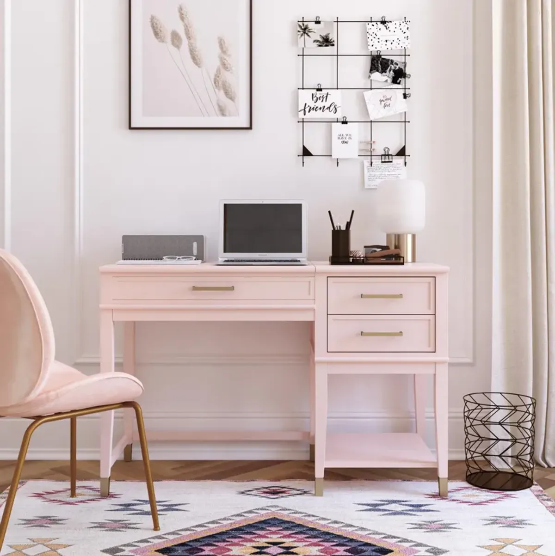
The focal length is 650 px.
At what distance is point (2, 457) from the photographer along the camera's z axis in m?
2.69

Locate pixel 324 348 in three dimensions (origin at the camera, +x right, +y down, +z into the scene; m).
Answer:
(0.16, 0.24, 2.23)

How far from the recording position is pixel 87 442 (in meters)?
2.72

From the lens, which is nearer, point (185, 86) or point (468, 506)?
point (468, 506)

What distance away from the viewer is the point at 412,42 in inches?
106

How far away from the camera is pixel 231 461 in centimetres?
268

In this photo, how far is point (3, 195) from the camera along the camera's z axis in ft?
8.83

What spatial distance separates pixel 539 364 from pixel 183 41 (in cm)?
195

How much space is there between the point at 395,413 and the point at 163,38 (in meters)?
1.83

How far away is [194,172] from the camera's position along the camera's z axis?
2.71 m

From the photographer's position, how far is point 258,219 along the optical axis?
8.10ft

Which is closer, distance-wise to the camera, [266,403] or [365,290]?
[365,290]

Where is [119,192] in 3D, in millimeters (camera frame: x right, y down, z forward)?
(-659, -359, 2707)

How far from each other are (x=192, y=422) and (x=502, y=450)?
1.28 m

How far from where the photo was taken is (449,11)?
8.80ft

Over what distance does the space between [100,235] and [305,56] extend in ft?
3.71

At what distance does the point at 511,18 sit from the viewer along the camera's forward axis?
2619 millimetres

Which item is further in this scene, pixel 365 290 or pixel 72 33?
pixel 72 33

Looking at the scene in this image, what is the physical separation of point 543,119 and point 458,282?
2.37ft

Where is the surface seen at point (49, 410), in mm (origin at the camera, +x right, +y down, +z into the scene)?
(-611, 355, 1736)

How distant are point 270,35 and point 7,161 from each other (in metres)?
1.21
